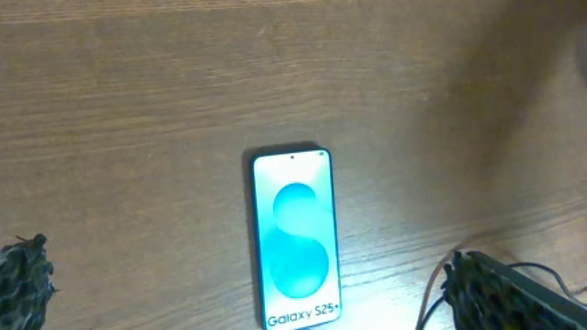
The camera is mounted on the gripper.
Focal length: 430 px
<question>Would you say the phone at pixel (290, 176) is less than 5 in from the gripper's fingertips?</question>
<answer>no</answer>
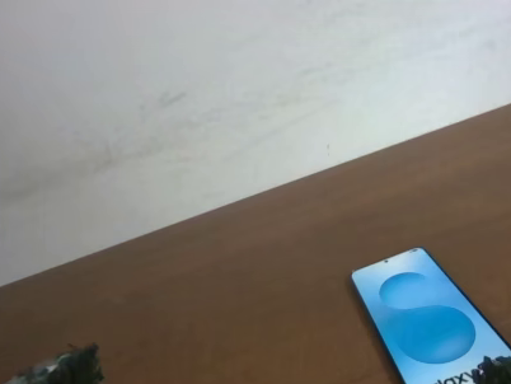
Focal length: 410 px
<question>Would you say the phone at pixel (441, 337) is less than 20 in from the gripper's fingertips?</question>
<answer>yes</answer>
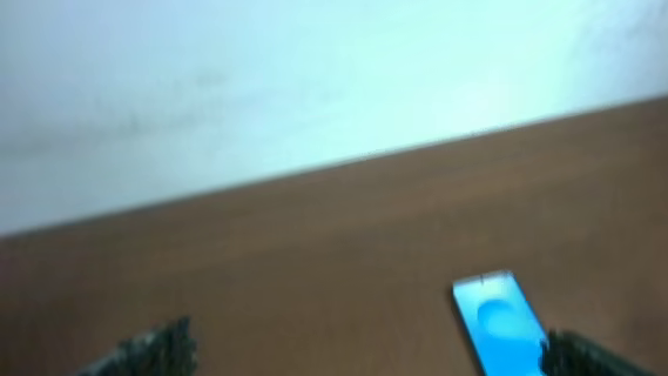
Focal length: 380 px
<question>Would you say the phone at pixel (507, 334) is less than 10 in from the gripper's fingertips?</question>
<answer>no</answer>
